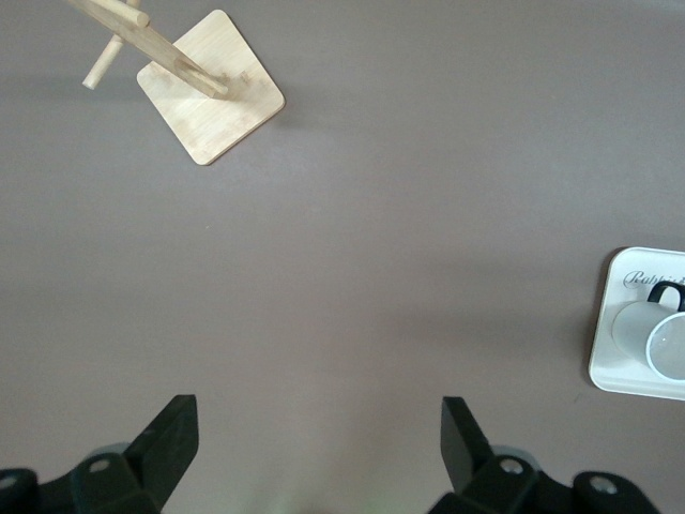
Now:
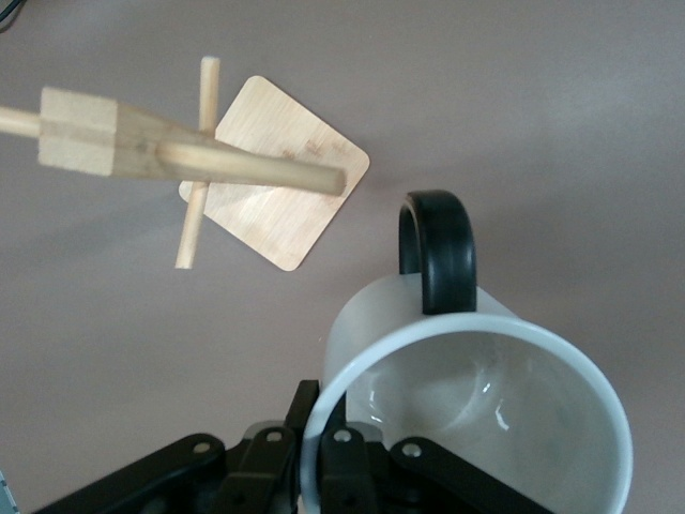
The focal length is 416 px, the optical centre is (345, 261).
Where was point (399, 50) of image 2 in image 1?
[331, 28]
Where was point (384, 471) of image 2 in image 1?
on the gripper
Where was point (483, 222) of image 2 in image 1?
[355, 177]
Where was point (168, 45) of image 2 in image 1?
out of view
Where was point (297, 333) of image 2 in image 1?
[191, 216]
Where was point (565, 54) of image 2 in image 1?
[450, 72]
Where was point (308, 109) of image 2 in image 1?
[252, 49]
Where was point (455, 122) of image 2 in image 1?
[356, 95]
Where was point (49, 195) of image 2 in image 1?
[37, 45]
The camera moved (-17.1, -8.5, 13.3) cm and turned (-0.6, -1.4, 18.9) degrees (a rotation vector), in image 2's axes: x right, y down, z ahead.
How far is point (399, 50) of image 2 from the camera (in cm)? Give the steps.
In image 1: (331, 28)
Lens distortion: small
Corrected for the turn = (331, 28) rotated by (0.6, 1.4, -18.9) degrees = (265, 38)
Parallax in x = 265 - 399 = -134 px
Pixels from centre = 265 - 345 = -80 px
Depth = (focal length · move right - pixels from centre · move ahead) / parallax = (416 · (-17.1) - (-80) · 13.3) / (-134) = (-7113.6 - (-1064)) / (-134) = -6049.6 / (-134) = 45.1 cm
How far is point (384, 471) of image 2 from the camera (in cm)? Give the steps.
In image 1: it moves with the camera, so can't triangulate
Depth by eye ≈ 10.9 cm
